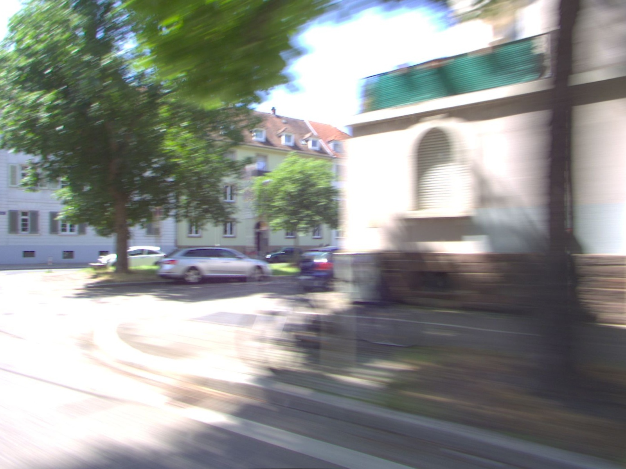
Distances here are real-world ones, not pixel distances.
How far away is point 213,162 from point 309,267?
920 centimetres

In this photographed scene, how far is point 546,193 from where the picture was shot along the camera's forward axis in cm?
337

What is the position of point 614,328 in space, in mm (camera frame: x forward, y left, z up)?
(6545, -4890, -1477)

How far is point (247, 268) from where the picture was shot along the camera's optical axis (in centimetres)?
1606

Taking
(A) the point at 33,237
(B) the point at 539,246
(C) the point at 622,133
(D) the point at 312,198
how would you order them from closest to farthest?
(B) the point at 539,246 → (C) the point at 622,133 → (D) the point at 312,198 → (A) the point at 33,237

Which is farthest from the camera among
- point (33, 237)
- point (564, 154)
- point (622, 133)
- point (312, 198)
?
point (33, 237)

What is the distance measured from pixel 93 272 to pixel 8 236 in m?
15.7

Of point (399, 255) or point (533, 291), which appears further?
point (399, 255)

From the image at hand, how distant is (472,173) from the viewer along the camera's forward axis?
7779 millimetres

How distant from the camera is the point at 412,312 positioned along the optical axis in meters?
7.41

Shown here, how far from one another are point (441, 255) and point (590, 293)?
15.4 ft

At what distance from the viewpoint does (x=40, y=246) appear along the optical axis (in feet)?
92.4

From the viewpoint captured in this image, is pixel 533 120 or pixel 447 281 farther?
pixel 447 281

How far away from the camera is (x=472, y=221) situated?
7.81 meters

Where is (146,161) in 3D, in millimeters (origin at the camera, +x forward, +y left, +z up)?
(15798, 6988, 2952)

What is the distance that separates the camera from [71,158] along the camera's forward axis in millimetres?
14680

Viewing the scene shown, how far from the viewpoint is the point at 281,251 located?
35.5m

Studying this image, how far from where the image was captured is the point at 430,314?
7363 millimetres

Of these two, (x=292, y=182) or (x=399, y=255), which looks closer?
(x=399, y=255)

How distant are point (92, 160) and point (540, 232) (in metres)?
16.0

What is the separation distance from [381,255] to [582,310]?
5338mm

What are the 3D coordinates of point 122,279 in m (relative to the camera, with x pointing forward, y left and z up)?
(15.46, 7.91, -1.80)

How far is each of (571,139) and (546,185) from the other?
0.38 metres
